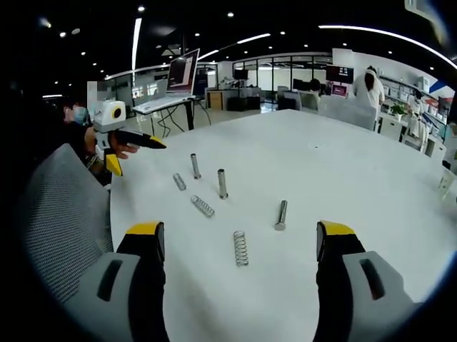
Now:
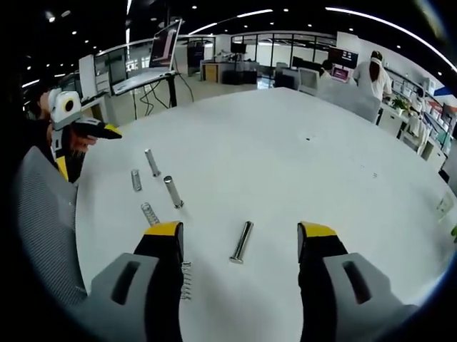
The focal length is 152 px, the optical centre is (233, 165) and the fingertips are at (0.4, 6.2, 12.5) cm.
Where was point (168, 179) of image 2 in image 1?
[221, 171]
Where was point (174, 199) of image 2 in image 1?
[222, 190]
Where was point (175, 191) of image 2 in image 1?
[224, 183]
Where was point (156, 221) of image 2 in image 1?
[208, 209]
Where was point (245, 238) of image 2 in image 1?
[283, 211]
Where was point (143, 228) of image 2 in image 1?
[195, 217]
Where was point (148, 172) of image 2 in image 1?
[189, 176]
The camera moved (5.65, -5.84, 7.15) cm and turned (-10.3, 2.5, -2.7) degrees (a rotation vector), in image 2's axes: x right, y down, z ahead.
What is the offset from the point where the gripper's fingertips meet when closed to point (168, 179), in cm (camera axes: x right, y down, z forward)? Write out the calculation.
Match in image 1: (221, 171)
Lens distortion: too large to triangulate
Estimated depth ~ 19.2 cm
Right of the camera ~ -8.9 cm
Down from the camera ~ 1.9 cm
Offset = (right, down, depth) - fingertips = (-8.9, 1.9, 19.2) - (0.4, 6.2, 12.5) = (-9.3, -4.3, 6.7) cm
Between the fingers? no
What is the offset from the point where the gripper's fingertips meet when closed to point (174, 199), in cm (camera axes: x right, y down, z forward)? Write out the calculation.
Match in image 1: (222, 190)
Lens distortion: too large to triangulate
Estimated depth ~ 21.1 cm
Right of the camera ~ -8.8 cm
Down from the camera ~ 5.1 cm
Offset = (right, down, depth) - fingertips = (-8.8, 5.1, 21.1) - (0.4, 6.2, 12.5) = (-9.2, -1.1, 8.6) cm
Between the fingers? no
